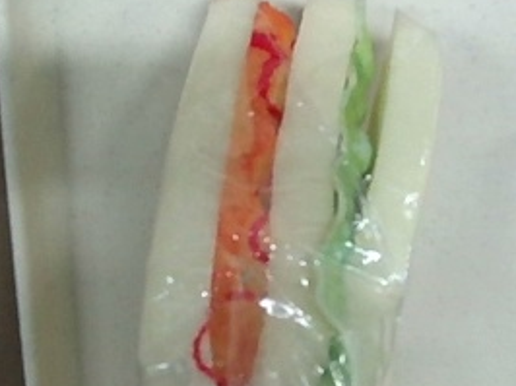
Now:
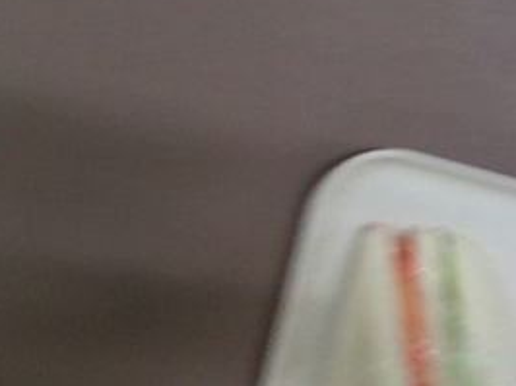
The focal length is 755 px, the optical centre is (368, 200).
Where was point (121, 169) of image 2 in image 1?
out of view
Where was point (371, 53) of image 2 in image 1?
out of view
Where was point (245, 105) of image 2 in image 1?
out of view
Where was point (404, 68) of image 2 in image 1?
out of view
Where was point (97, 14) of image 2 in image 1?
out of view
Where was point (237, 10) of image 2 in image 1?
out of view
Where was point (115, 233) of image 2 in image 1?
out of view
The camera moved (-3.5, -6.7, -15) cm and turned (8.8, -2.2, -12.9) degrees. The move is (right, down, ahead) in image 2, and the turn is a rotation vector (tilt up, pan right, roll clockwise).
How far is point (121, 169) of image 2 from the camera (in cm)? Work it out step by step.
In image 1: out of view, so can't triangulate
Estimated depth ≈ 32.2 cm
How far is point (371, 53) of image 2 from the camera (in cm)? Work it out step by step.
In image 1: out of view, so can't triangulate
Estimated depth ≈ 32.1 cm
